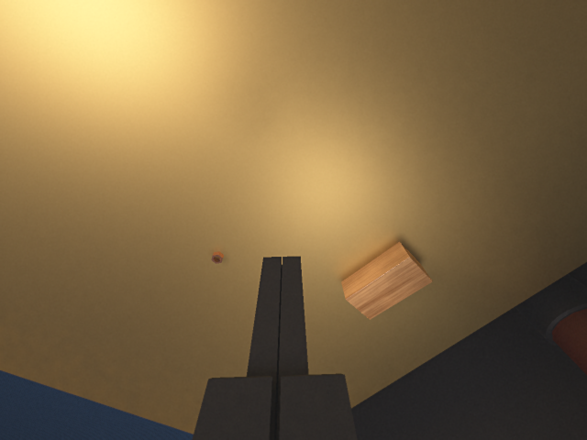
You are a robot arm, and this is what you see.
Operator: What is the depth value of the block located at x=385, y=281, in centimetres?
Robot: Roughly 31.3 cm
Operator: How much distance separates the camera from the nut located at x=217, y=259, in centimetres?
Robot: Roughly 33.3 cm
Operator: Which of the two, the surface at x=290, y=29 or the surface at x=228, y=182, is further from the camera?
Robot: The surface at x=228, y=182
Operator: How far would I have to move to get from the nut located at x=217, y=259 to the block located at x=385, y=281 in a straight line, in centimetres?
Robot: Roughly 20.5 cm
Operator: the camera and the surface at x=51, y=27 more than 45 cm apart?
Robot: No
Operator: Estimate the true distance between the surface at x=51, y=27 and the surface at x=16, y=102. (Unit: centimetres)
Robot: Roughly 8.0 cm
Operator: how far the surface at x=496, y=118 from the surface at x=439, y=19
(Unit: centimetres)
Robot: Roughly 10.8 cm
